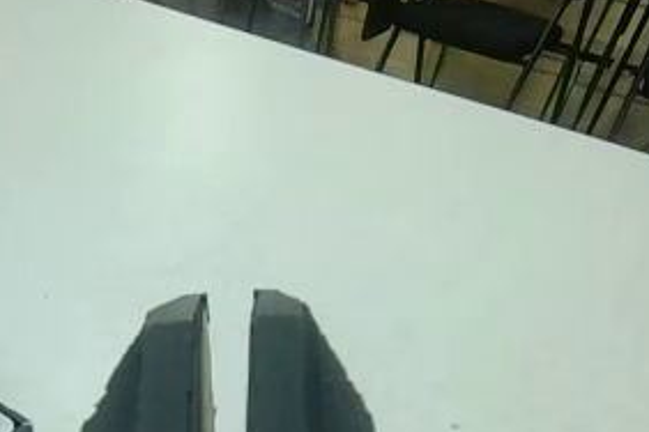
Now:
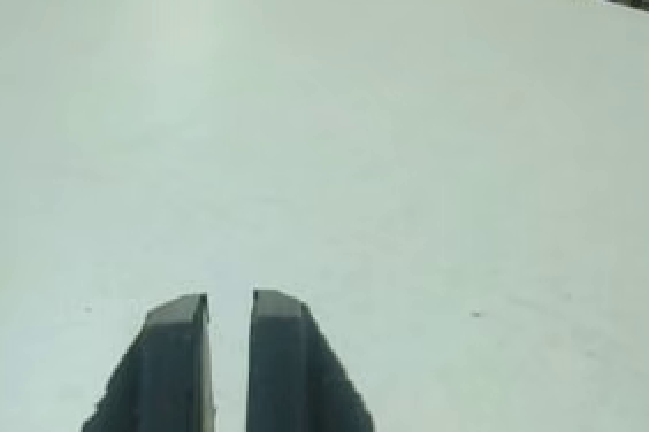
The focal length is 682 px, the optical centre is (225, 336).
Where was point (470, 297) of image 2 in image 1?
[452, 411]
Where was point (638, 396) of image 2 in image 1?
out of view
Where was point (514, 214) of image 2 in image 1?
[492, 337]
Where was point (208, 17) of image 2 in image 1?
[235, 150]
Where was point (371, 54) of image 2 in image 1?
[374, 185]
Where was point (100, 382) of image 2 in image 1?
out of view
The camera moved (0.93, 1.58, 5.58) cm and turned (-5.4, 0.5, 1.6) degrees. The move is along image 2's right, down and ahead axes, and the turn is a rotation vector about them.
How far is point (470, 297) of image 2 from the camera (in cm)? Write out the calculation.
In image 1: (452, 411)
Lens distortion: small
Without the rotation = (452, 411) rotated by (5.4, -0.5, -1.6) degrees = (445, 340)
Disparity in y = 340 - 297 = 43 px
Pixels from centre = 340 - 336 = 4 px
Depth = (focal length · move down - pixels from centre · move ahead) / disparity = (682 · 1.58 - 4 · 5.58) / 43 = (1077.56 - 22.32) / 43 = 1055.24 / 43 = 24.5 cm
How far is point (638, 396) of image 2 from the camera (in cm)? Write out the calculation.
In image 1: out of view, so can't triangulate
Estimated depth ≈ 22.1 cm
